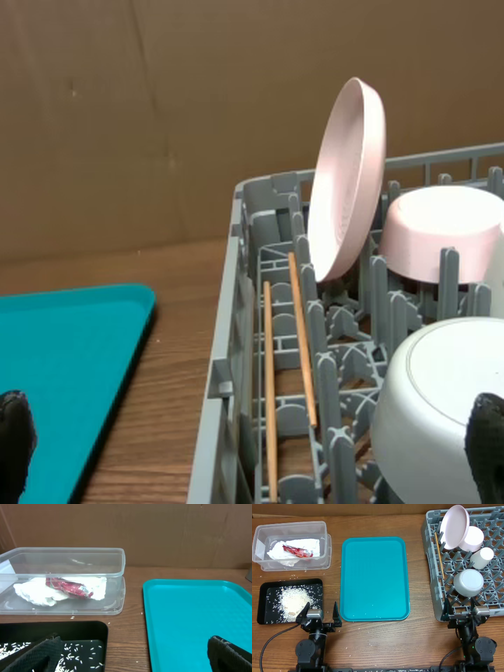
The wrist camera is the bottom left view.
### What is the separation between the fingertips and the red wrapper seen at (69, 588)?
28.3 cm from the fingertips.

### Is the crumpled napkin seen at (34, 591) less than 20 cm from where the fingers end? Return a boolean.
False

